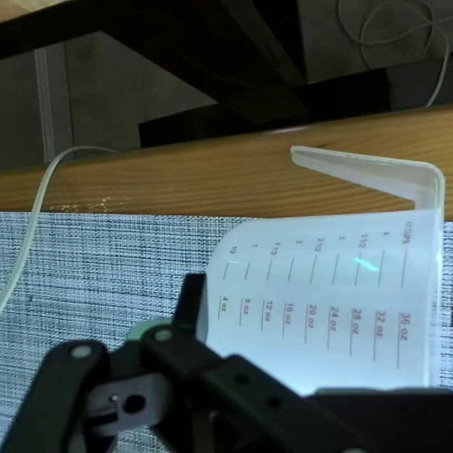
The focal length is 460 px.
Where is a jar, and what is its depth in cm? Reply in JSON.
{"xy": [319, 296], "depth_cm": 21.6}
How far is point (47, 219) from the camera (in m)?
0.392
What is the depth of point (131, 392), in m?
0.112
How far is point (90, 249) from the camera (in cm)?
38.3
